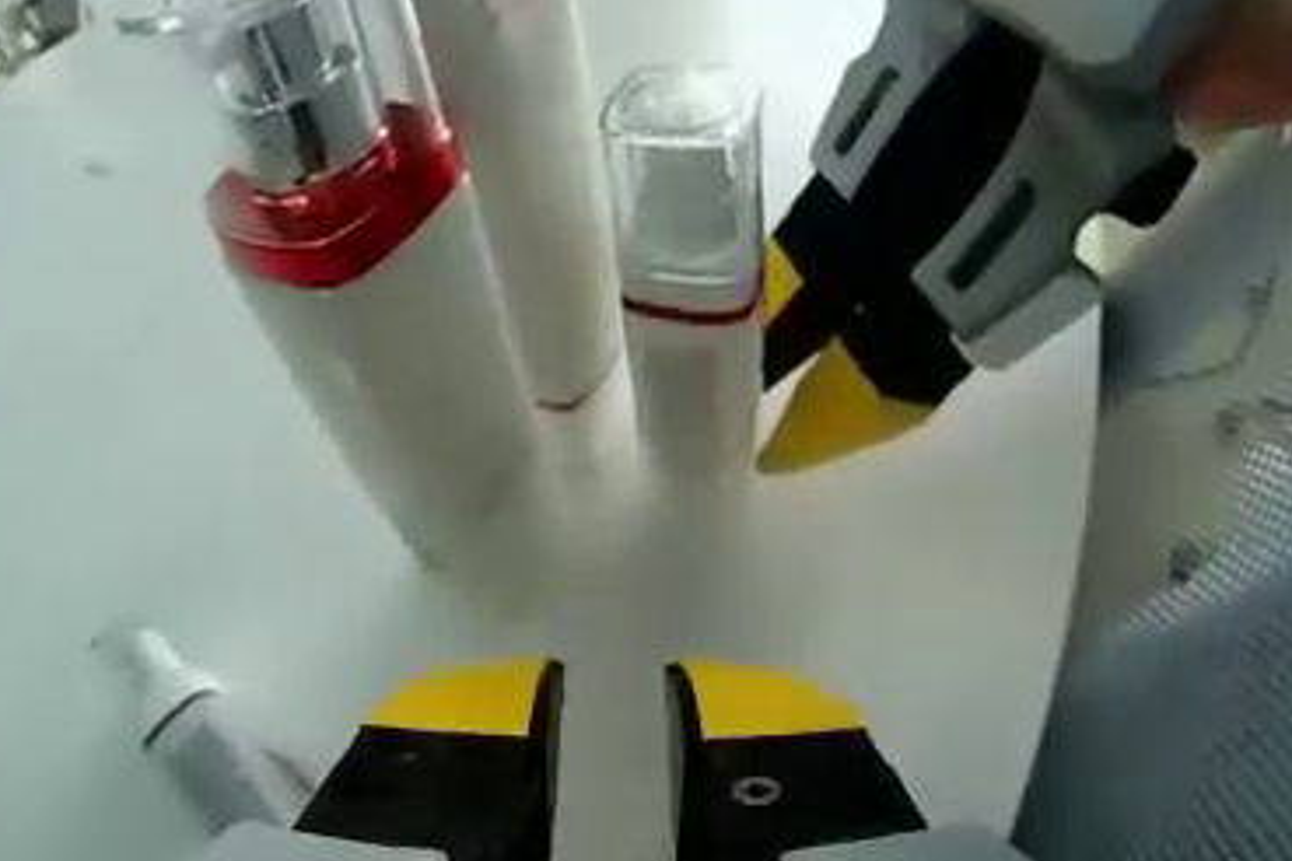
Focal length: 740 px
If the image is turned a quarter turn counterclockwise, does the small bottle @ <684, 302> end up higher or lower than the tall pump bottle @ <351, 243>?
higher
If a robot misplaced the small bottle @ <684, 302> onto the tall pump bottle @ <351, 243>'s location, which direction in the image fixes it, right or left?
right
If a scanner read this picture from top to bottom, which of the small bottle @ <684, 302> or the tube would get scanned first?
the tube
